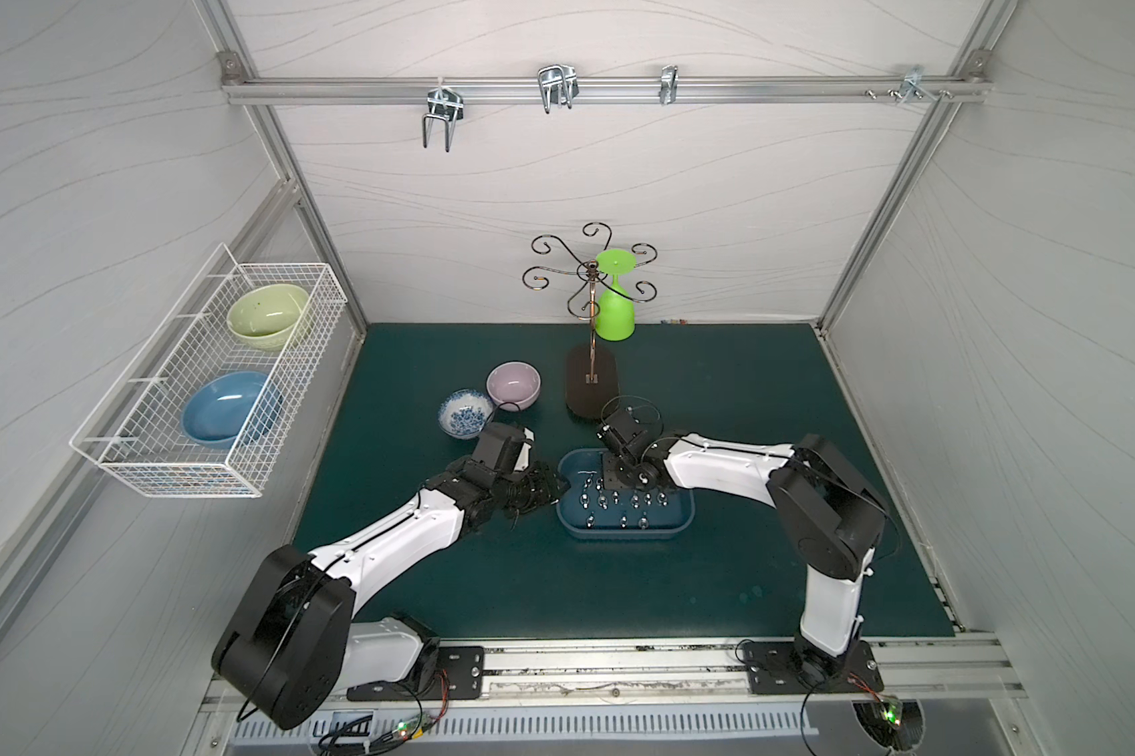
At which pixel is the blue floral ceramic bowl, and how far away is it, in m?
(466, 413), 1.051 m
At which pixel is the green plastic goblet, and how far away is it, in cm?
(615, 310), 94.7 cm
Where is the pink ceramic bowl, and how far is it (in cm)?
(512, 385), 107.0 cm
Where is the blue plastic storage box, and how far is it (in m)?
(589, 507), 0.912 m
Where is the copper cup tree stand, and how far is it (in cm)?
(593, 368), 107.8 cm
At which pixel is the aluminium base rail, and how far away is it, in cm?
(869, 671), 75.1 cm
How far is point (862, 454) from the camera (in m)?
1.01
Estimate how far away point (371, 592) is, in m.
0.48
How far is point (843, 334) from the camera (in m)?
1.23
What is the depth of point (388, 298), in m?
1.20
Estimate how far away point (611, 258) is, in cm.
89.5
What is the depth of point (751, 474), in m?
0.56
